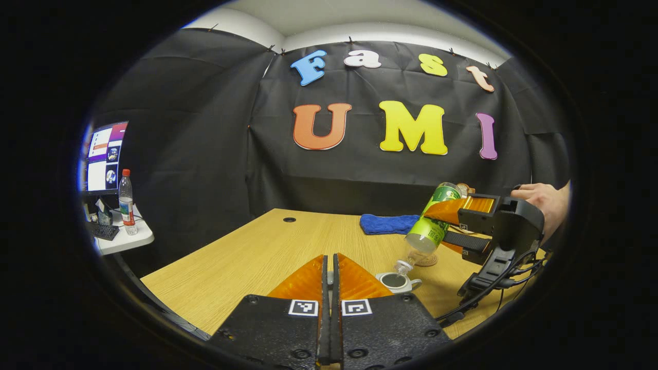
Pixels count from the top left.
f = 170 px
Quick one: depth of the spot at pixel <391, 70>? 0.682 meters.
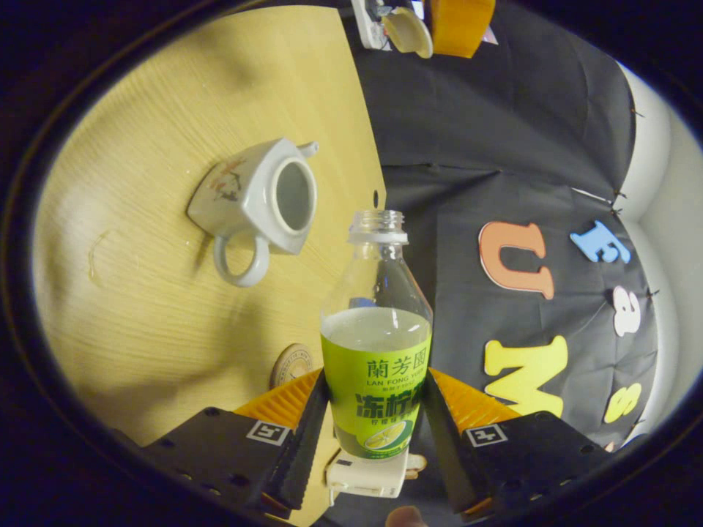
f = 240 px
Quick one: depth of the round coaster located at <291, 364>? 0.268 meters.
